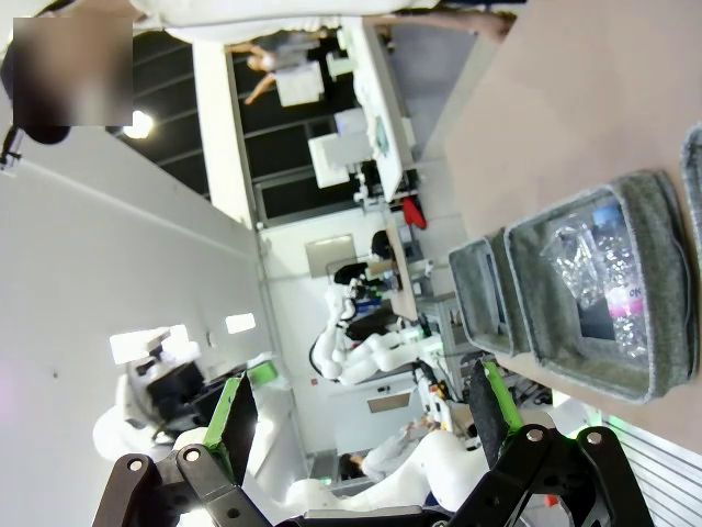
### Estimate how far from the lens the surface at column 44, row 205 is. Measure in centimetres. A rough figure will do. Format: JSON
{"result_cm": 165}

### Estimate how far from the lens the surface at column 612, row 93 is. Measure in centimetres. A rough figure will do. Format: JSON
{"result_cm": 34}

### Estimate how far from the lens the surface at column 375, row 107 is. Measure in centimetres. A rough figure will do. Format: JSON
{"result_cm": 181}

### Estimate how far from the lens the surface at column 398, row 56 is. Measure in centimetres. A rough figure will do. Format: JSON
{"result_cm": 385}

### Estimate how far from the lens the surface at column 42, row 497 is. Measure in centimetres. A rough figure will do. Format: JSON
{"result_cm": 112}

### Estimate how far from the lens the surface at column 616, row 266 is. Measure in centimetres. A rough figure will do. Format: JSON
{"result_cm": 37}

